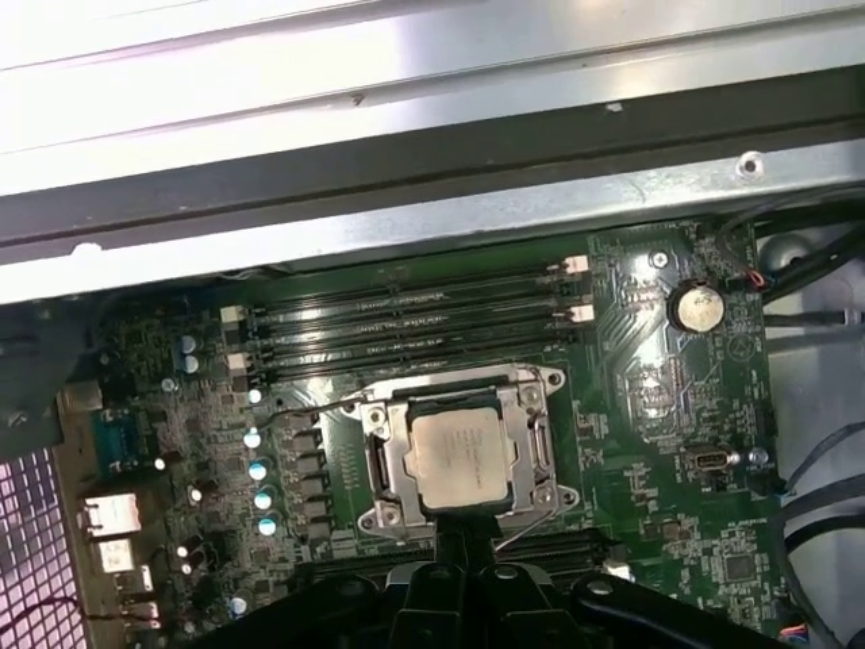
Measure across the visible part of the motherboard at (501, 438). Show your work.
True size ≈ 30.7 cm
Edges: (99, 459), (772, 424)
Size in the image = √((772 - 99)² + (459 - 424)²) = 674 px
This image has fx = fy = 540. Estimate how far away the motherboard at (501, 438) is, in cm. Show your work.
Distance = focal length × true size / size in the image = 540 × 30.7 / 674 = 24.6 cm
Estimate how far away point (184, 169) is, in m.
0.092
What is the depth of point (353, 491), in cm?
25.2
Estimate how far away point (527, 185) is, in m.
0.091
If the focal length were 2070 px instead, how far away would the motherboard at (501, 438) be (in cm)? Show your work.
Distance = focal length × true size / size in the image = 2070 × 30.7 / 674 = 94.3 cm
